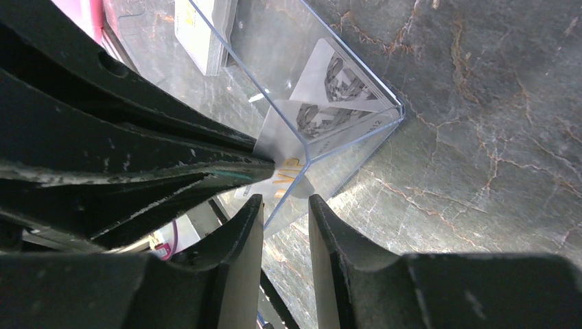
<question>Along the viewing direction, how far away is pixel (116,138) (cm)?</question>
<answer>8.1</answer>
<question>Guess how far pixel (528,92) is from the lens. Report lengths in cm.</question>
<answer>9.8</answer>
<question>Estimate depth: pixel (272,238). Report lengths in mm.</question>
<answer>287</answer>
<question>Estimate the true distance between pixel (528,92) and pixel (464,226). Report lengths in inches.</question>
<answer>2.4</answer>
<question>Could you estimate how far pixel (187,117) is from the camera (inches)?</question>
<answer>4.3</answer>
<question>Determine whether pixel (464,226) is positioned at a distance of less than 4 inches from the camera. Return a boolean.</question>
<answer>false</answer>
